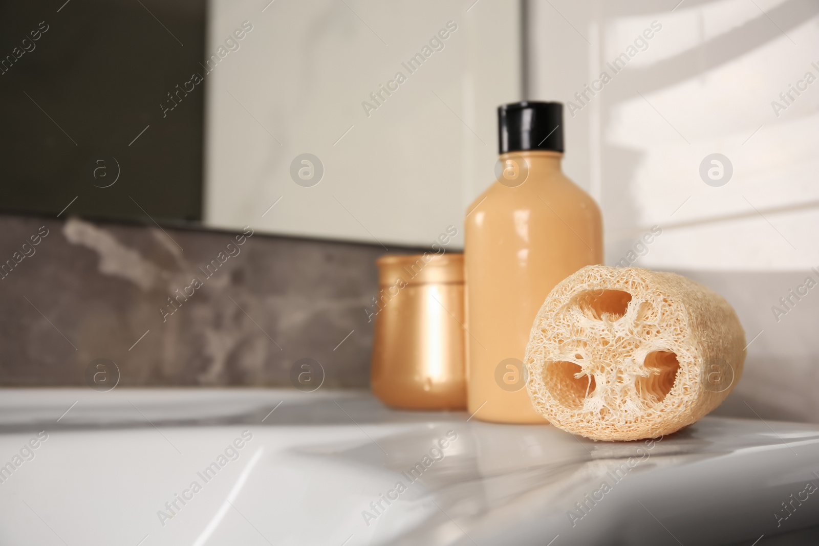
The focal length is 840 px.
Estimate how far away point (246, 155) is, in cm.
60.1
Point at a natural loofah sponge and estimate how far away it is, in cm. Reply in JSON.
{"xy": [630, 353], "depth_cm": 38.8}
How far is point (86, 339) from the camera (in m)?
0.546
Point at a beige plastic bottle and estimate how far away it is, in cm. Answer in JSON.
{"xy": [520, 255], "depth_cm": 46.7}
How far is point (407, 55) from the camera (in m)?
0.668
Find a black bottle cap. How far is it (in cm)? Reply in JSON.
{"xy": [530, 127], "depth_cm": 47.7}
